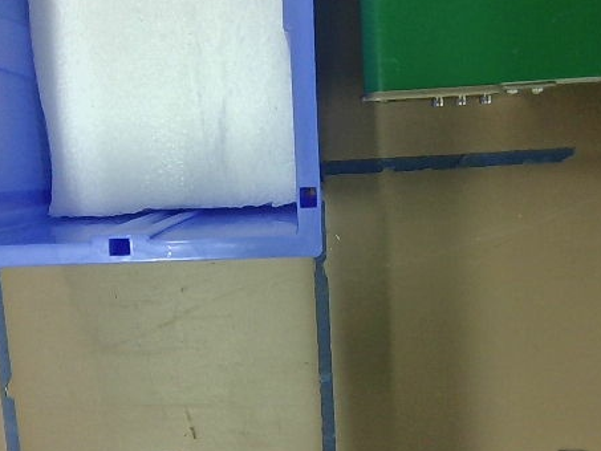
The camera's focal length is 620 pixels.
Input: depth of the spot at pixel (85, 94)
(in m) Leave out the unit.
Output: 0.406
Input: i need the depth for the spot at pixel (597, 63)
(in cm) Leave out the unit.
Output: 35.9
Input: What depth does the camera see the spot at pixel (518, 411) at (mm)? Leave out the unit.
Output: 457
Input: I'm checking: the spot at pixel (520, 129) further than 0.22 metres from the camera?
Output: yes
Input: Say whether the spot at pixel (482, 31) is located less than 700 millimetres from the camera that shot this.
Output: yes
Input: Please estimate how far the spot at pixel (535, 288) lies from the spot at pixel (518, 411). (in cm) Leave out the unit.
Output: 9.6
